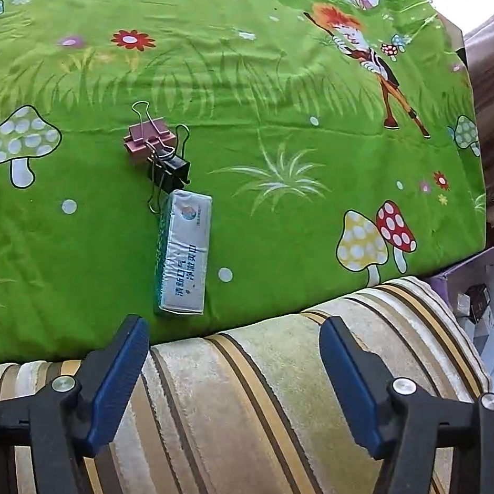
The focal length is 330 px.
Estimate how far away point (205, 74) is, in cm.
26.5
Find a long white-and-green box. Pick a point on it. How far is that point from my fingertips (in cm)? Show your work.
Where the fingertips would meet: pixel (231, 319), depth ~ 13.1 cm
Long white-and-green box: pixel (186, 258), depth ~ 17.6 cm
Forward = object depth - fingertip depth = 17.6 - 13.1 = 4.5 cm
Right of the fingertips ~ -2.5 cm
Down from the fingertips ~ -2.2 cm
Total distance = sqrt(forward**2 + right**2 + down**2) = sqrt(4.5**2 + (-2.5)**2 + (-2.2)**2) = 5.6 cm
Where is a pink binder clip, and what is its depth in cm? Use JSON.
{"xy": [149, 137], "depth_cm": 20.5}
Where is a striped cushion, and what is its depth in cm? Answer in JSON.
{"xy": [238, 423], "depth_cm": 13.1}
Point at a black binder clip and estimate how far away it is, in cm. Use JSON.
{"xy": [173, 171], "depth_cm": 18.6}
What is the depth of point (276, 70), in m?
0.30
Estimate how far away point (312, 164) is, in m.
0.28
